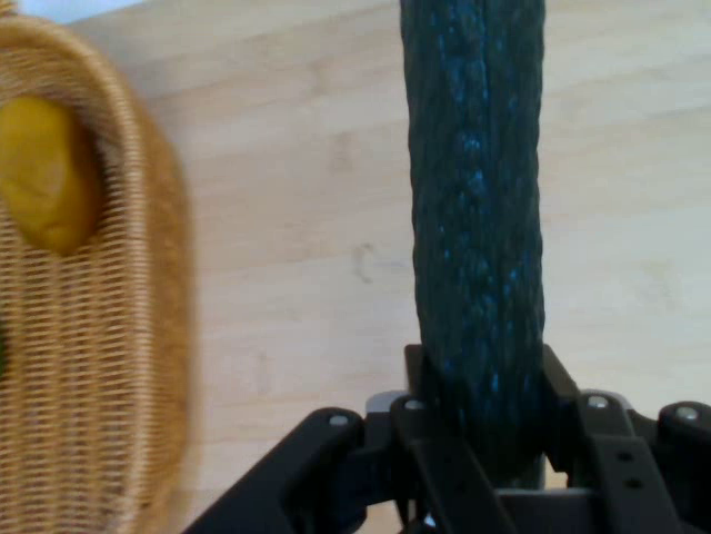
[request] Give me the depth of the board at (299, 255).
(A) 384mm
(B) 227mm
[reply] A
[request] Give me the depth of the spot at (71, 205).
(A) 170mm
(B) 371mm
[reply] B
[request] Give me the depth of the yellow pepper at (46, 172).
(A) 367mm
(B) 200mm
(C) 673mm
(D) 109mm
[reply] A
